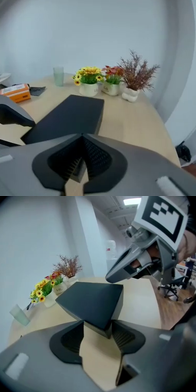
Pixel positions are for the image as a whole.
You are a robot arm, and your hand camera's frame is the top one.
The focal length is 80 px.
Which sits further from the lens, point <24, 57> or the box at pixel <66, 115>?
Point <24, 57> is the more distant one.
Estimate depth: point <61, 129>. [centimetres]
Approximately 14.4 centimetres.
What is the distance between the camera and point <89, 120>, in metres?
Point <89, 120> sits about 0.163 metres away.
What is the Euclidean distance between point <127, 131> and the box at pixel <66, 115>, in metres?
~0.240 metres
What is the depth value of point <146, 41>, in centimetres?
65.6 centimetres or so.
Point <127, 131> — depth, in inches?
That's 11.4 inches.
